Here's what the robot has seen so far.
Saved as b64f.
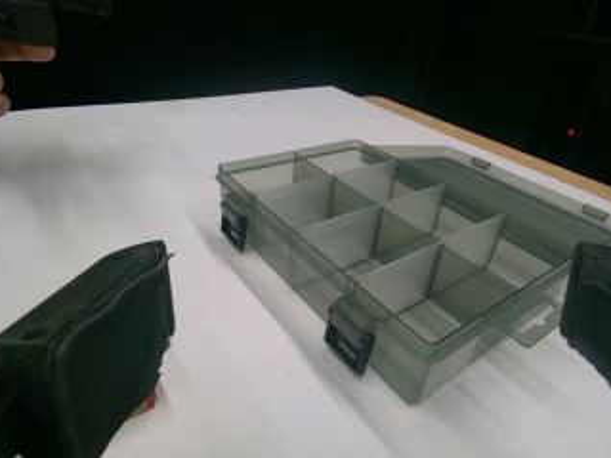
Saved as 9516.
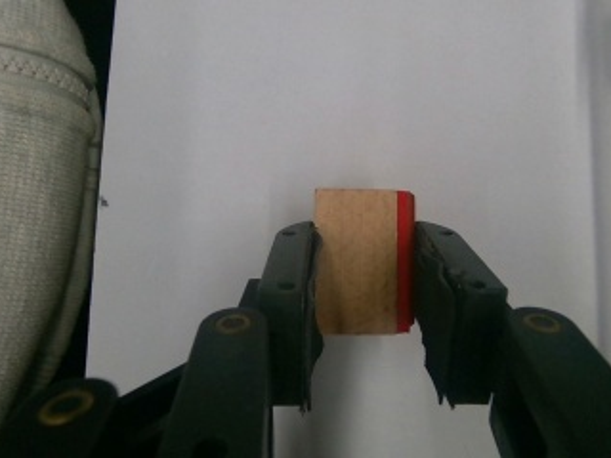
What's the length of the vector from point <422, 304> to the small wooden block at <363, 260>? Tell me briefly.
Roughly 1.6 centimetres in a straight line.
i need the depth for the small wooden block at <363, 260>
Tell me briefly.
About 9.1 centimetres from the camera.
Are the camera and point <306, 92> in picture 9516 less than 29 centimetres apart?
yes
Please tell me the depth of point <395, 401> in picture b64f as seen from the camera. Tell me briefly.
Roughly 18.8 centimetres.
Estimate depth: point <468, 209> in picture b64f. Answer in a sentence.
It's about 27.7 centimetres away.
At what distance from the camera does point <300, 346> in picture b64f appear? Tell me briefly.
21.2 centimetres, roughly.
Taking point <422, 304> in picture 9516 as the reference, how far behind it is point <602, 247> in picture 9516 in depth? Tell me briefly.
Just about 4.0 centimetres.
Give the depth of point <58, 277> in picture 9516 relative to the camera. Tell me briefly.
Looks like 13.6 centimetres.
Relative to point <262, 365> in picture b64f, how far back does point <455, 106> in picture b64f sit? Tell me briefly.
127.3 centimetres.
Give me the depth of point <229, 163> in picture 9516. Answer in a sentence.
I'd estimate 13.0 centimetres.
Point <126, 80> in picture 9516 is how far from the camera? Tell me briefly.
13.1 centimetres or so.
